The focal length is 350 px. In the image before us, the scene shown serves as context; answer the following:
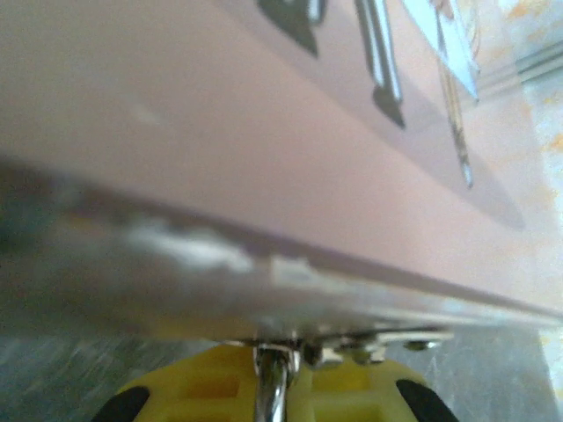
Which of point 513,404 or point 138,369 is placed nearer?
point 138,369

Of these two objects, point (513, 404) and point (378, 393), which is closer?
point (378, 393)

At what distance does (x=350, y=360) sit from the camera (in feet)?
0.225

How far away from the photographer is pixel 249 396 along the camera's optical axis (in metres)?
0.058

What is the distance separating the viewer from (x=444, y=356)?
0.232m

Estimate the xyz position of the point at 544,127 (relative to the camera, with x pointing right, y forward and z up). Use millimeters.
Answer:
(420, 539, 133)

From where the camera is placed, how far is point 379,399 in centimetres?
5.7

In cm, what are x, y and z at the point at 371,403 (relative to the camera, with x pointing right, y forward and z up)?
(1.6, 5.7, -3.2)

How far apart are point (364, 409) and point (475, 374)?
0.266 m

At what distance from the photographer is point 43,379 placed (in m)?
0.077

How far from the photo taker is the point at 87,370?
0.083m

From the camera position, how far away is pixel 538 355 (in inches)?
17.38

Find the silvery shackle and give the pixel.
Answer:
(272, 387)

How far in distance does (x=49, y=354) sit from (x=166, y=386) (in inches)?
1.45

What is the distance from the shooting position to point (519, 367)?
36.2cm

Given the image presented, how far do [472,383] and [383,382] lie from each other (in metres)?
0.254

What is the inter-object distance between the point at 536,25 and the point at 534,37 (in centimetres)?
2.7
